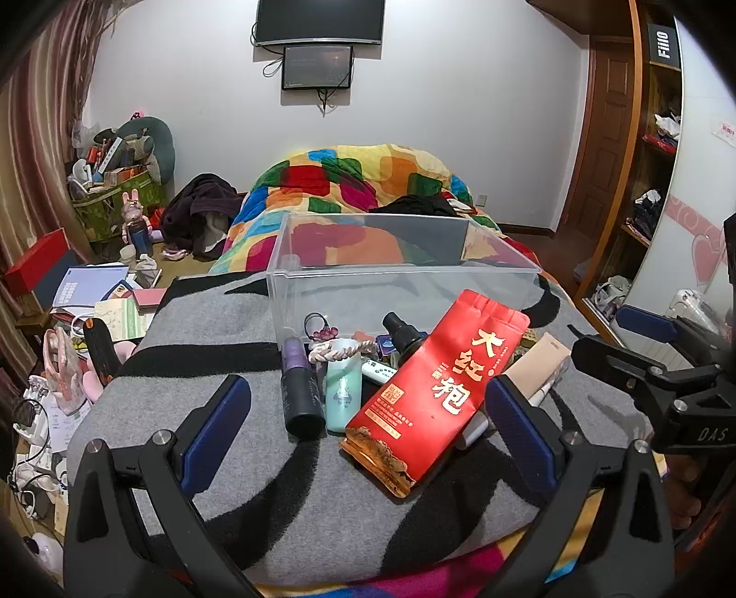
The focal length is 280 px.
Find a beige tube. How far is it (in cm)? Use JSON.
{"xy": [534, 364], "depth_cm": 20.0}
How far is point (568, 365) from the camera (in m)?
0.237
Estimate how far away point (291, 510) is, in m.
0.122
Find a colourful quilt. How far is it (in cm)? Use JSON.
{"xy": [364, 184], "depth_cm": 90.8}
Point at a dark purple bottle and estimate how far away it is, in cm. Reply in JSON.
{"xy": [300, 391], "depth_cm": 17.3}
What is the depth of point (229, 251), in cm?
59.9
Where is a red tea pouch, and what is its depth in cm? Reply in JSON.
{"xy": [437, 387], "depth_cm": 15.9}
